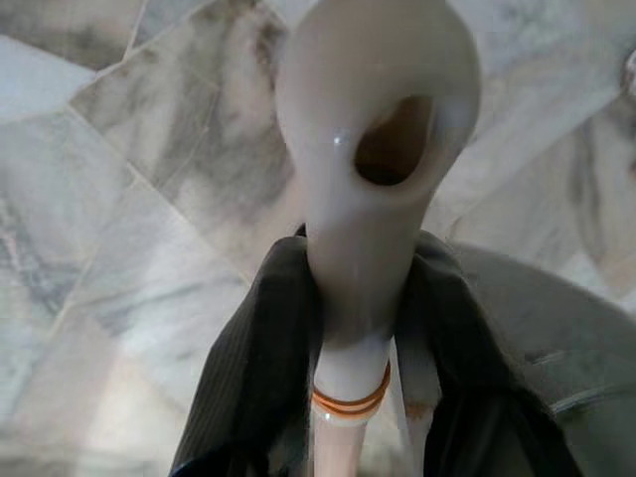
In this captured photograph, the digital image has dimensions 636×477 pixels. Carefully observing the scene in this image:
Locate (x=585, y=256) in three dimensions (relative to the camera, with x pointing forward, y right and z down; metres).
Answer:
(0.743, 0.489, 0.033)

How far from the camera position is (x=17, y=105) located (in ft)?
1.887

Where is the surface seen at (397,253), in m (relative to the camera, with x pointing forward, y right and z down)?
(0.073, 0.014, 0.003)

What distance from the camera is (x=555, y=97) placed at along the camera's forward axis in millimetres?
727

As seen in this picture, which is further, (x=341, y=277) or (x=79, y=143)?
(x=79, y=143)

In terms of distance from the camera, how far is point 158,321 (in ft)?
2.036

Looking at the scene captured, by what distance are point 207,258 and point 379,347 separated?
563 mm

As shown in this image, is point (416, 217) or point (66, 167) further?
point (66, 167)

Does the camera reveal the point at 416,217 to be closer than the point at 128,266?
Yes

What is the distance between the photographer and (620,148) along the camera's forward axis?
2.485 feet

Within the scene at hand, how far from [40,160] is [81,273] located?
0.573ft

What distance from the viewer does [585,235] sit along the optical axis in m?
0.740

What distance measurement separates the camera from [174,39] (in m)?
0.601

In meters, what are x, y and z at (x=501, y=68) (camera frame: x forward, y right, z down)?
(0.694, 0.312, -0.296)

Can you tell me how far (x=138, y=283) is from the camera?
613mm

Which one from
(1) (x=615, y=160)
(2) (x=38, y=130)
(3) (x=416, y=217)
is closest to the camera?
(3) (x=416, y=217)

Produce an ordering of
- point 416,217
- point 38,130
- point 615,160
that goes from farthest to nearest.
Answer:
point 615,160, point 38,130, point 416,217

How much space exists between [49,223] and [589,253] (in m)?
0.911

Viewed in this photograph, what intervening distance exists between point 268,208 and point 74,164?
0.291 meters

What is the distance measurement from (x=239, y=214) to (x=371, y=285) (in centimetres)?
57.1

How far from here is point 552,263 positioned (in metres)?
0.725

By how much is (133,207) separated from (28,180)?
14.9cm

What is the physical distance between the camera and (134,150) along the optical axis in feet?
1.979
